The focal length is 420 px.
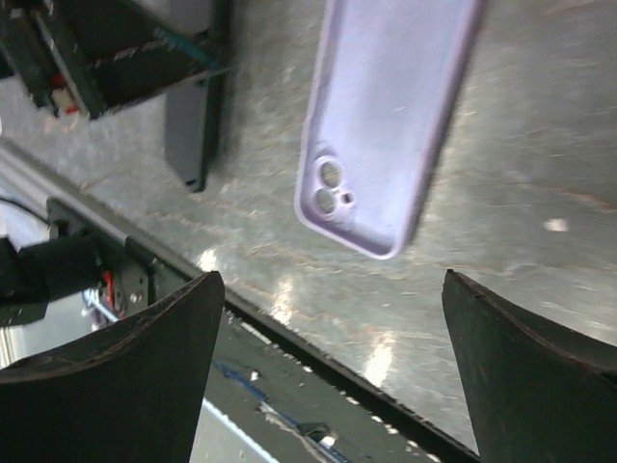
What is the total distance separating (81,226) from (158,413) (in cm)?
42.4

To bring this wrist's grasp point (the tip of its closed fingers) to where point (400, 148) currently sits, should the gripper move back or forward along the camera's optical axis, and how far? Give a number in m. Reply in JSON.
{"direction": "forward", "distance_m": 0.074}

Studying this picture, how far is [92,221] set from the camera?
0.46 metres

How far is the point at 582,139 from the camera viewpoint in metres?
0.17

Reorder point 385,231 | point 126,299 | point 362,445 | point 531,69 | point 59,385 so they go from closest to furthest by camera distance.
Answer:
point 59,385, point 531,69, point 385,231, point 362,445, point 126,299

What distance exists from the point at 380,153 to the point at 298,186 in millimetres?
63

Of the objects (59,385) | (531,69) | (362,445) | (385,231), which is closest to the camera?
(59,385)

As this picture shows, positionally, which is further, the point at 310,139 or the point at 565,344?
the point at 310,139

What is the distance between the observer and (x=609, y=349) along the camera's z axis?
0.247ft

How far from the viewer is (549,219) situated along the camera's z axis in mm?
187

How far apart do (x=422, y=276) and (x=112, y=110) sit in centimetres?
18.9

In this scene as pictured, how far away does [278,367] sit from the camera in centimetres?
33.8

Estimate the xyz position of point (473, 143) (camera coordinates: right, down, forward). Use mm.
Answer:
(82, -44, 199)

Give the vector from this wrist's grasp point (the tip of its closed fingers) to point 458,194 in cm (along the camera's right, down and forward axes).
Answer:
(6.9, -3.7, 6.2)

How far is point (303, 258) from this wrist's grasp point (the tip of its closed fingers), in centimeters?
14.2

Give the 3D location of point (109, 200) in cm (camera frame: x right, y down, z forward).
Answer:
(-20.1, -3.2, 43.6)

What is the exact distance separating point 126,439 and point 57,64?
187 millimetres

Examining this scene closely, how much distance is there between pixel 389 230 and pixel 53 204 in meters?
0.42

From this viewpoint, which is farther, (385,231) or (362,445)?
(362,445)

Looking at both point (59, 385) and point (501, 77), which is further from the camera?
point (501, 77)

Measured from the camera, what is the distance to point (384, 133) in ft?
0.74

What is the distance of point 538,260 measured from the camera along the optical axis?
194 mm

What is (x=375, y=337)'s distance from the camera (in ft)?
0.88

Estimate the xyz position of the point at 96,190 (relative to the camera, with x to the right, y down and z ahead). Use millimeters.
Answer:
(-219, -43, 447)

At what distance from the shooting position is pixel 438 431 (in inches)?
10.21

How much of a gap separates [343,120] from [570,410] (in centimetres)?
20.0

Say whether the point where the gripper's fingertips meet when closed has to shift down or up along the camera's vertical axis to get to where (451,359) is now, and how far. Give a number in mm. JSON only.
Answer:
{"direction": "down", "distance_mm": 57}
